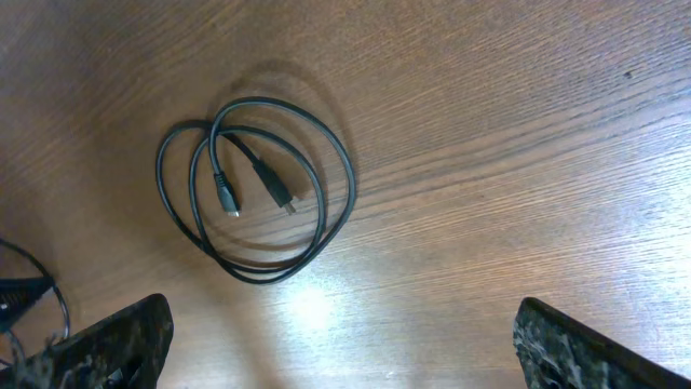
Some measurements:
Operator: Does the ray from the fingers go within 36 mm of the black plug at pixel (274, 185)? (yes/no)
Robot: no
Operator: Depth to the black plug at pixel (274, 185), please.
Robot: 286 mm
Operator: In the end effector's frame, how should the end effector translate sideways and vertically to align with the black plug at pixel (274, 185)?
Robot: left: 56 mm, down: 42 mm
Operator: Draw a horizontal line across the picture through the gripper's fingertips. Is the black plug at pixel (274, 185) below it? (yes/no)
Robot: no
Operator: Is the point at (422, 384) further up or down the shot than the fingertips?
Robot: down
